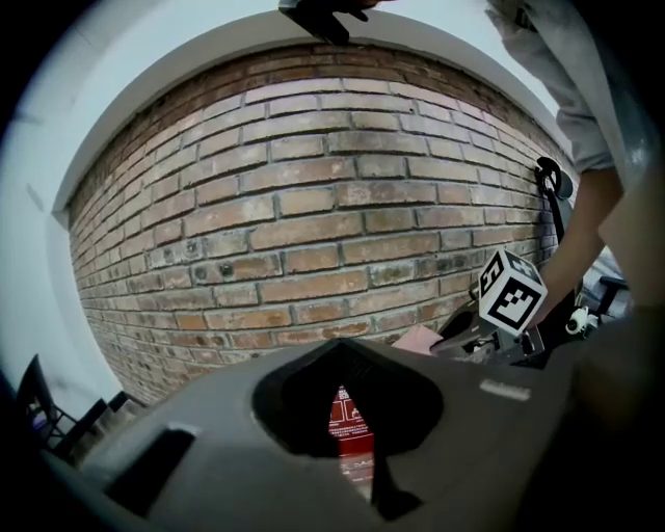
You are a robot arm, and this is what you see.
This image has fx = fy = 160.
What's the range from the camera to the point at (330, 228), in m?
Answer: 0.311
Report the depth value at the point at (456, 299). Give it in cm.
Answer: 36.4
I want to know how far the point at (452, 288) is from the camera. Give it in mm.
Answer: 357
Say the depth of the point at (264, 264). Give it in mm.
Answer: 313
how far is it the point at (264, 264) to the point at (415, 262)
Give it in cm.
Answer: 33.4
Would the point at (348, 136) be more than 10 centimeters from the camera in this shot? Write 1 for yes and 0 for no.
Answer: 1
